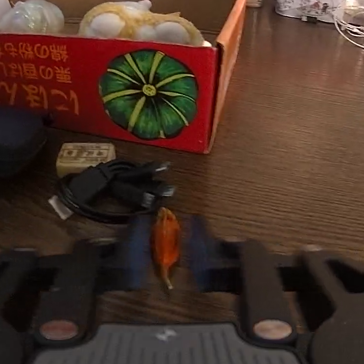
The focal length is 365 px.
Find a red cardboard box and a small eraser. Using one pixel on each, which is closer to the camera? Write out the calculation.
Red cardboard box: at (49, 97), depth ≈ 22.8 cm
Small eraser: at (85, 157), depth ≈ 20.2 cm
Compare the depths: 20.2 < 22.8
Answer: small eraser
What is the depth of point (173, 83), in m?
0.199
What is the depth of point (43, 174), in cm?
20.9
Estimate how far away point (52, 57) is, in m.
0.208
